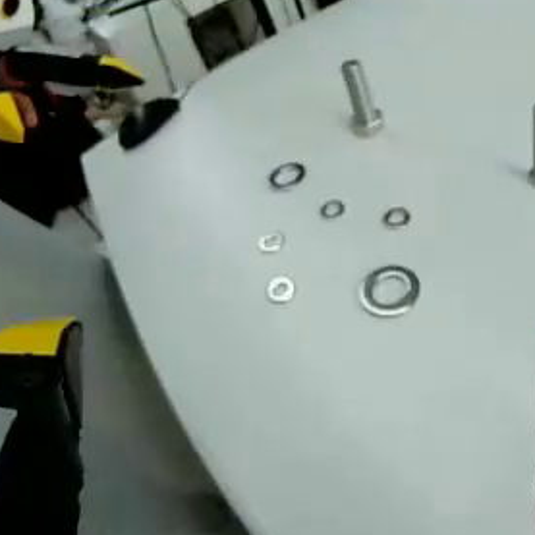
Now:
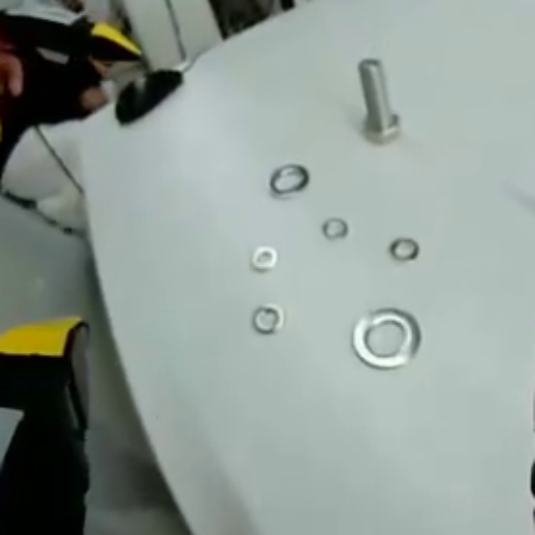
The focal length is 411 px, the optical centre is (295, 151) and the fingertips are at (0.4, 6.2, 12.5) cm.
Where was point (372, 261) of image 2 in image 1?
[368, 231]
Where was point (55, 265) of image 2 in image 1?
[71, 278]
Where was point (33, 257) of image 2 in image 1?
[50, 272]
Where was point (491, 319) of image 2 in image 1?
[483, 270]
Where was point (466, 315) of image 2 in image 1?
[458, 267]
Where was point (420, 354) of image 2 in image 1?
[419, 302]
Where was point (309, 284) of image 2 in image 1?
[313, 259]
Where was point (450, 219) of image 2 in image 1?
[437, 189]
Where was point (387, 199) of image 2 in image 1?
[377, 180]
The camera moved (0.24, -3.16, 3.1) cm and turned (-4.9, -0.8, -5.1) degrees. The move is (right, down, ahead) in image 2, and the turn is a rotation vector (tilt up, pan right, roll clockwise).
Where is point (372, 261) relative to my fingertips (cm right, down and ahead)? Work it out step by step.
Same point in image 1: (368, 231)
Lens distortion: small
With the camera's turn undone = (368, 231) rotated by (4.9, 0.8, 5.1) degrees = (367, 202)
Parallax in y = 202 - 261 = -59 px
Pixels from centre = 202 - 151 = 51 px
Depth = (focal length × move down - pixels from centre × move ahead) / parallax = (411 × (-3.16) - 51 × 3.1) / (-59) = (-1298.76 - 158.1) / (-59) = -1456.86 / (-59) = 24.7 cm
Right of the camera ≈ 4.8 cm
Down from the camera ≈ 6.9 cm
Offset = (right, down, depth) - fingertips = (4.8, 6.9, 24.7) - (0.4, 6.2, 12.5) = (4.4, 0.7, 12.2) cm
Between the fingers? no
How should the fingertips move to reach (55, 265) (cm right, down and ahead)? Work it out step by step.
Same point in image 1: (71, 278)
Lens distortion: too large to triangulate
Depth ≈ 28.2 cm
Right of the camera ≈ -19.5 cm
Down from the camera ≈ 9.3 cm
Offset = (right, down, depth) - fingertips = (-19.5, 9.3, 28.2) - (0.4, 6.2, 12.5) = (-19.9, 3.1, 15.7) cm
Between the fingers? no
